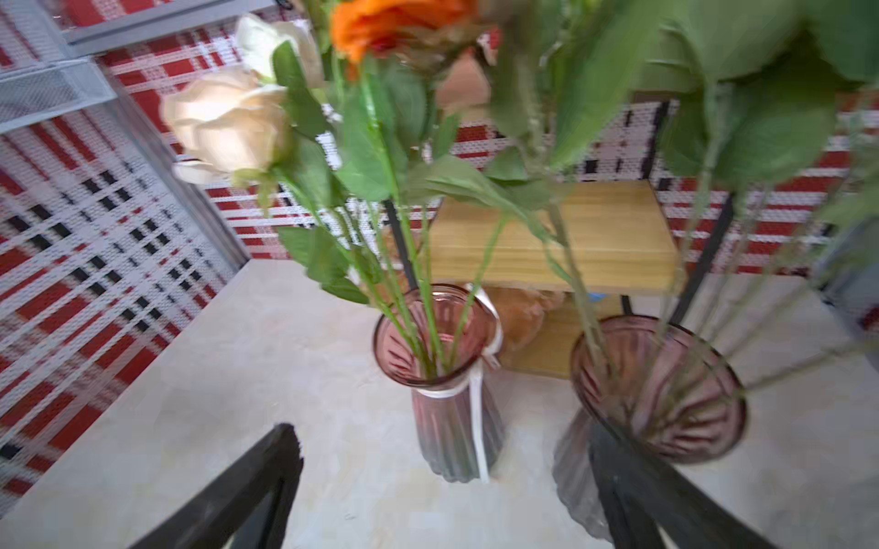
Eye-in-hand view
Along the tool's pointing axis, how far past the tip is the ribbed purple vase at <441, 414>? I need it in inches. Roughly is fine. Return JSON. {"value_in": 5}
